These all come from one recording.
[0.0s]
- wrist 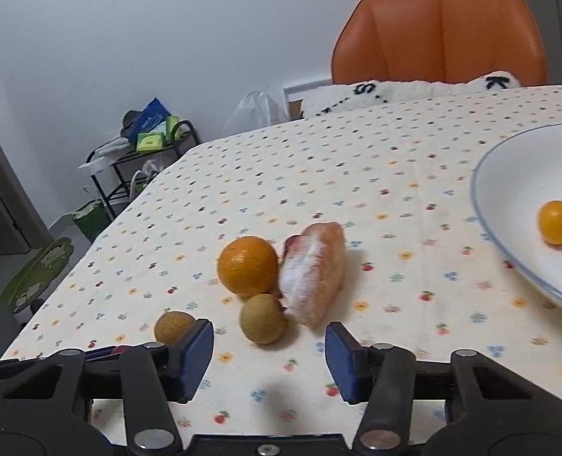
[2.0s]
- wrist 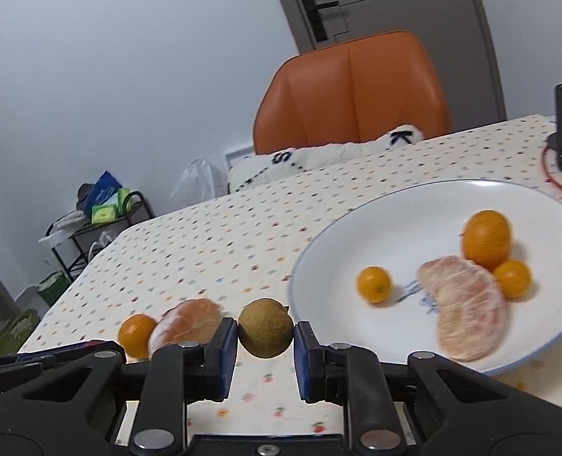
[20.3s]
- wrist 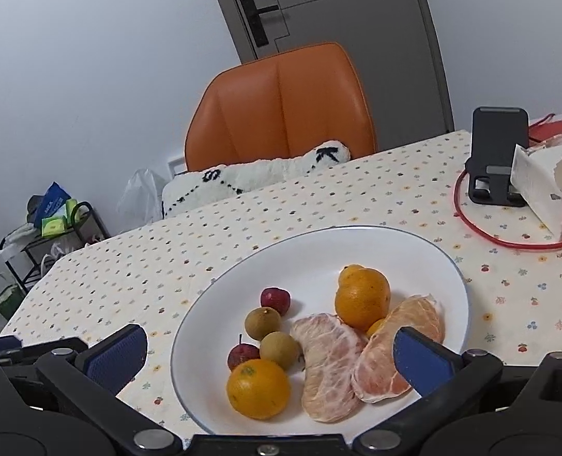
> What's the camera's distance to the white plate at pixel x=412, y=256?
0.283 meters
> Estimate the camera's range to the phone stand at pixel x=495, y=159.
0.361 meters
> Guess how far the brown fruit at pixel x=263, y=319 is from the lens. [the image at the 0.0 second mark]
0.200 meters
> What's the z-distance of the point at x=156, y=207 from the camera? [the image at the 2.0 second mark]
2.050 meters
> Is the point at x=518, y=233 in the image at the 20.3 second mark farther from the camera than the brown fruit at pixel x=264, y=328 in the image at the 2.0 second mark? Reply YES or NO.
YES
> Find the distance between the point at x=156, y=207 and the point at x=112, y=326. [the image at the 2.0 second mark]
1.774 meters
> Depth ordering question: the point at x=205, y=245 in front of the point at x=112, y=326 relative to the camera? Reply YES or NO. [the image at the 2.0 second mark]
NO
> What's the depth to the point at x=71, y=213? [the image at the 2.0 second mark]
1.954 meters
